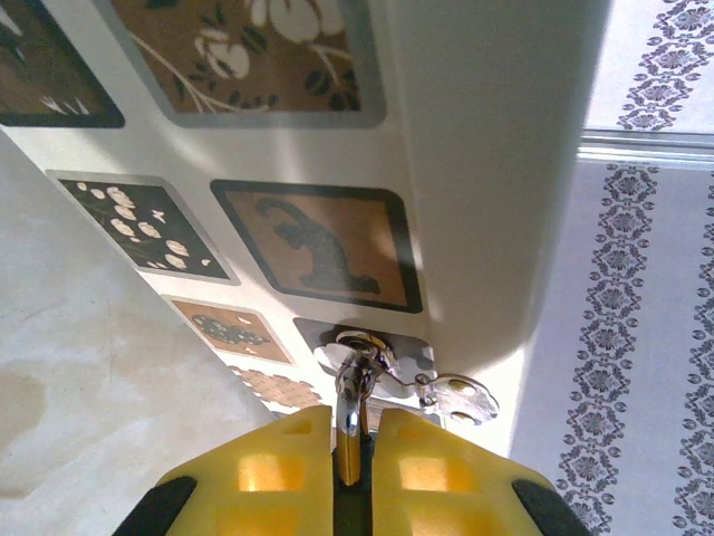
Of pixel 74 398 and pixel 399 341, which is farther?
pixel 74 398

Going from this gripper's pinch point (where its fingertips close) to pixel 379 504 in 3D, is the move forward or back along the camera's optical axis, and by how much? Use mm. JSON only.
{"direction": "back", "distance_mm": 32}

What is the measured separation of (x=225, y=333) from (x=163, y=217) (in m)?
0.045

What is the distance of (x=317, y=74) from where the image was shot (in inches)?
1.61

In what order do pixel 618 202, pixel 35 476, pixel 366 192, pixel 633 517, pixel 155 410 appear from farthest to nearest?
pixel 618 202 → pixel 633 517 → pixel 155 410 → pixel 35 476 → pixel 366 192

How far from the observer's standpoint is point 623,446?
579 mm

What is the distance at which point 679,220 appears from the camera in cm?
63.0

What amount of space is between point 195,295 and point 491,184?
73 mm

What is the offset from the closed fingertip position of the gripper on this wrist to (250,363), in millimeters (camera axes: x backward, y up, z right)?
(-29, 9, -29)

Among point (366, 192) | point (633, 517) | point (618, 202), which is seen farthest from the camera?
point (618, 202)

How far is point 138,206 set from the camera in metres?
0.072

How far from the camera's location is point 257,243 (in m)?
0.069

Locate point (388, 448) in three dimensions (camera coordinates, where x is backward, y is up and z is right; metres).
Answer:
(-0.074, -0.030, 0.007)

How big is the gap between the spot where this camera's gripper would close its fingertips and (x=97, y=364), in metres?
0.062

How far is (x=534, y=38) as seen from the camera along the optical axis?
33mm

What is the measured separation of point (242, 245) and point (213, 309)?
3.5 centimetres

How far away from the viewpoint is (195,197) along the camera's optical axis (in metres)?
0.064

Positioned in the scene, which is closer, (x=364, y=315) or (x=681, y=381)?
(x=364, y=315)

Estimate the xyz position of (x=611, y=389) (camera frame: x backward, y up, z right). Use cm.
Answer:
(-60.2, -16.2, 36.3)

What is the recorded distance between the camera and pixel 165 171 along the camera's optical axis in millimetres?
62

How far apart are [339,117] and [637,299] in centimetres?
71.1

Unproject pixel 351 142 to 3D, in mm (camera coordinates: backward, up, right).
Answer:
(-46, 13, 0)

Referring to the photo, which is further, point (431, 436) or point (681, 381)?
point (681, 381)

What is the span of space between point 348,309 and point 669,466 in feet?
2.229

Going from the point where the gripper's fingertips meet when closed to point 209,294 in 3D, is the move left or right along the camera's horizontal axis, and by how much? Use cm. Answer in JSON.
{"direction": "left", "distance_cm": 3.0}

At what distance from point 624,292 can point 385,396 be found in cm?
65.8

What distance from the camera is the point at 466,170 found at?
44 millimetres
